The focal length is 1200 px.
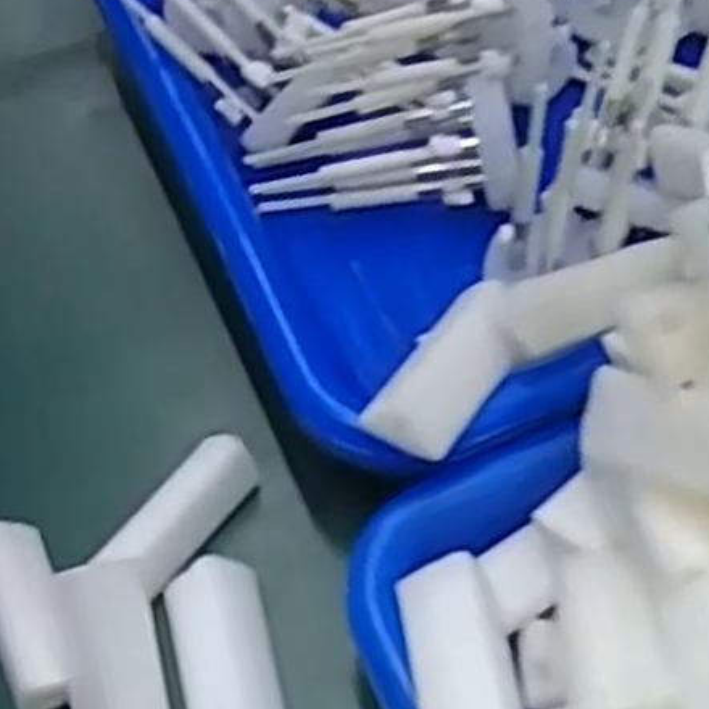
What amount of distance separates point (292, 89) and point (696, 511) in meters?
0.17

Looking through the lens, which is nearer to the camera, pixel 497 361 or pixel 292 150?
pixel 497 361

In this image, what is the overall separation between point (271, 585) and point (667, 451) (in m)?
0.11

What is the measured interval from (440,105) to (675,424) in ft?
0.44

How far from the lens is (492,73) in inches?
12.75

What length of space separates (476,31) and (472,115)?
0.02 meters

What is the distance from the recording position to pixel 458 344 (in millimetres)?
272

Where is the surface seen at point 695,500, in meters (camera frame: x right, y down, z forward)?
(0.062, 0.027, 0.224)

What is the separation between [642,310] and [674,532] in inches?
1.63

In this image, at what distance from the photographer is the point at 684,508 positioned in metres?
0.22

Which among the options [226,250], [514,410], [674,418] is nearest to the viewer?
[674,418]

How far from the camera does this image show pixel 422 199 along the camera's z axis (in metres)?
0.33

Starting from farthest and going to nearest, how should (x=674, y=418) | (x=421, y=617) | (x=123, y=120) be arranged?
1. (x=123, y=120)
2. (x=421, y=617)
3. (x=674, y=418)

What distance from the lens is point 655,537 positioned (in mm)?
227

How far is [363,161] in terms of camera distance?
332 mm

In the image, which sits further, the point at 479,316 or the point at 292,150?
the point at 292,150

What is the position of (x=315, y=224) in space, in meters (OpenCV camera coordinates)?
(-0.011, -0.037, 0.338)

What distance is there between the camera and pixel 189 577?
288 millimetres

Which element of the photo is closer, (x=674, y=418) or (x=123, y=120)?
(x=674, y=418)

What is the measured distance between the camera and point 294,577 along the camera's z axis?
300 mm

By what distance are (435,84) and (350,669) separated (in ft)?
0.51

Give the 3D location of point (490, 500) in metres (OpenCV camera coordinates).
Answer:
(0.031, 0.033, 0.278)

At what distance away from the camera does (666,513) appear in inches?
8.91
